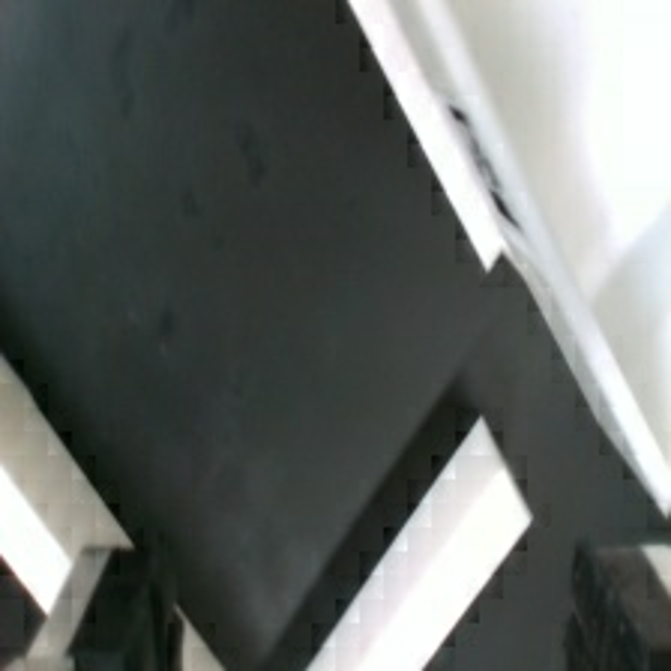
Where along the depth axis is point x=612, y=477, counting from the camera? Report lengths in cm. around 24.0 cm
Verify: point x=576, y=462 has smaller depth from the camera than point x=157, y=49. (Y/N) N
From the viewpoint of this shot, is point x=232, y=450 under 14 cm away? (Y/N) N
